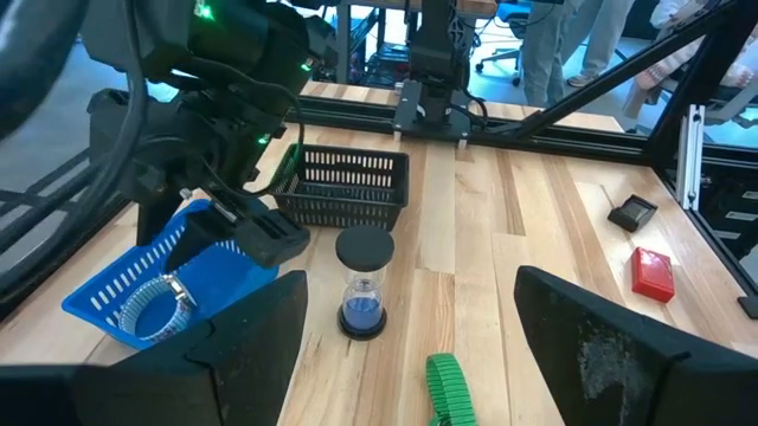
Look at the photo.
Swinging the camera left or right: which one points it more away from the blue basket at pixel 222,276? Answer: Right.
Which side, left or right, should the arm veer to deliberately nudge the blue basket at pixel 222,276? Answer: Left.
